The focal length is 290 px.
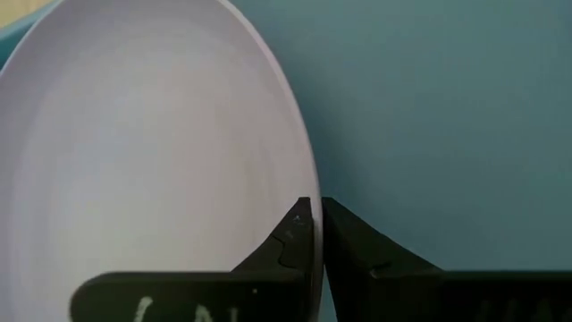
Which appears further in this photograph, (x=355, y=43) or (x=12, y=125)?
(x=12, y=125)

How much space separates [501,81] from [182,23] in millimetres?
149

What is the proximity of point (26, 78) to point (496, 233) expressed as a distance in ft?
0.871

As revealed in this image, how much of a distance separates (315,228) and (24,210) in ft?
0.659

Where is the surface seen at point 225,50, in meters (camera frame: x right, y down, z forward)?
(-0.030, -0.054, 0.138)

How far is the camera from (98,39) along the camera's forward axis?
168 millimetres

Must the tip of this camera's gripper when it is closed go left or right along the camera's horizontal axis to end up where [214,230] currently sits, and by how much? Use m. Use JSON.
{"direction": "left", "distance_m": 0.047}

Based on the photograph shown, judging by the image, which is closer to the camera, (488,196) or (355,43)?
(488,196)

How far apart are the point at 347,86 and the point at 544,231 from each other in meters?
0.097

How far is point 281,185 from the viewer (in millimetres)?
126

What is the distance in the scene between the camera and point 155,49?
0.521 feet

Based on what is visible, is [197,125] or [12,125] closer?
[197,125]

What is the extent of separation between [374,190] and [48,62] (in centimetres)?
20.6

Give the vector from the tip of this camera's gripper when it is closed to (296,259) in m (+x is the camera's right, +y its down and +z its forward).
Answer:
(-0.008, 0.001, -0.048)

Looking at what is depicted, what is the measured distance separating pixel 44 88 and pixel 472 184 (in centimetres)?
24.4

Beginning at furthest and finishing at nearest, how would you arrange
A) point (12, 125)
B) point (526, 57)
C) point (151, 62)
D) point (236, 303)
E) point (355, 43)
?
point (12, 125)
point (151, 62)
point (355, 43)
point (526, 57)
point (236, 303)

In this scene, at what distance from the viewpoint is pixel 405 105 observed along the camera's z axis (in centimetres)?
12.7

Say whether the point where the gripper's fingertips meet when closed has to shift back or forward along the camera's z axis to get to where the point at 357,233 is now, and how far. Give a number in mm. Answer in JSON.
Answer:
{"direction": "back", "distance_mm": 36}

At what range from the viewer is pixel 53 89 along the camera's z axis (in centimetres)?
18.1

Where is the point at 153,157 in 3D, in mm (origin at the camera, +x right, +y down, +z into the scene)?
(-75, -3, 160)

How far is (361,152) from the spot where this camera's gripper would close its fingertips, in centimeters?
4.1

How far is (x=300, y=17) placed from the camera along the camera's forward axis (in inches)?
5.83

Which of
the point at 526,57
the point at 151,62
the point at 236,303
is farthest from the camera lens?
the point at 151,62

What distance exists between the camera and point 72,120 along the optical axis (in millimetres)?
180

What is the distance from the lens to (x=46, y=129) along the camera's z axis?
0.606ft

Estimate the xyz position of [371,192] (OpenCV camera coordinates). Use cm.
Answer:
(3.7, 1.3, 13.0)

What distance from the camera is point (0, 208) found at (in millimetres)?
183
